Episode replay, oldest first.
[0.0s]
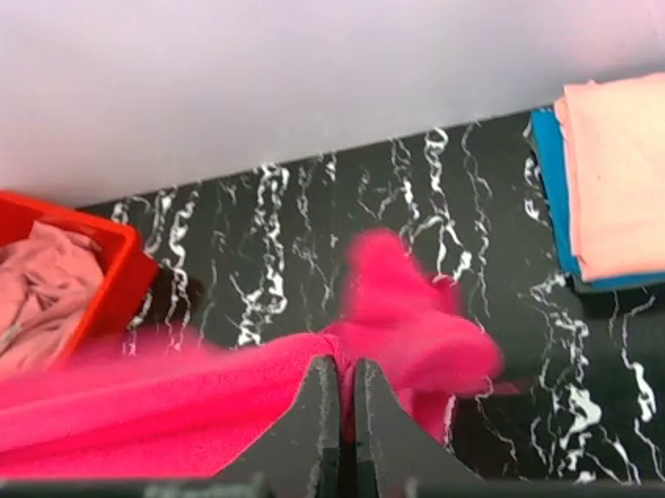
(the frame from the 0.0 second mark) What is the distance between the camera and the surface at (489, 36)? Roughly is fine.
629 millimeters
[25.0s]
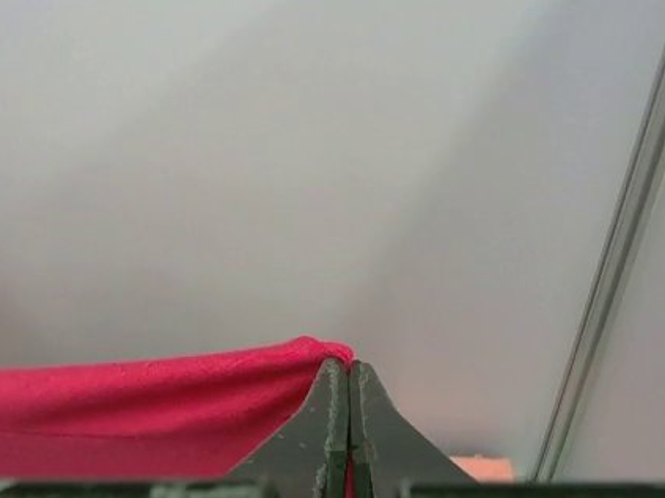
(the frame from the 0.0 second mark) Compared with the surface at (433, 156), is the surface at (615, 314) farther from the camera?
No
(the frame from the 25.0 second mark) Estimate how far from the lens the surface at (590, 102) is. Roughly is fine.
645 millimeters
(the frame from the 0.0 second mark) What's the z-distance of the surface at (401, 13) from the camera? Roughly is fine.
608 millimeters
